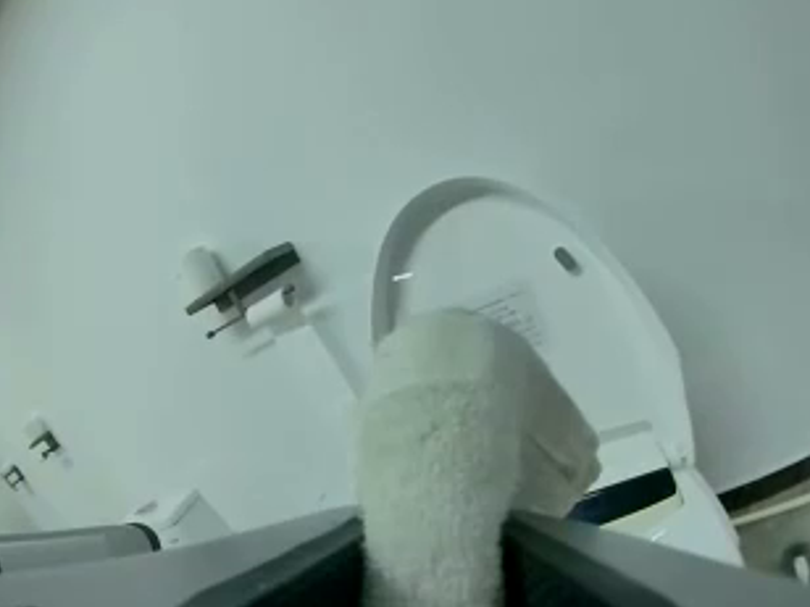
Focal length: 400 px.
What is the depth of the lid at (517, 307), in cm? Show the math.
Actual span ≈ 51.6 cm
Opposite edges: (389, 226), (687, 415)
Apparent span = √((687 − 389)² + (415 − 226)²) = 353 px
Distance = focal length × actual span / apparent span = 400 × 51.6 / 353 = 58.5 cm
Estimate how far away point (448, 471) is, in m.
0.088
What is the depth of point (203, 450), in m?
1.133
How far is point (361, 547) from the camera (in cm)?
8.7
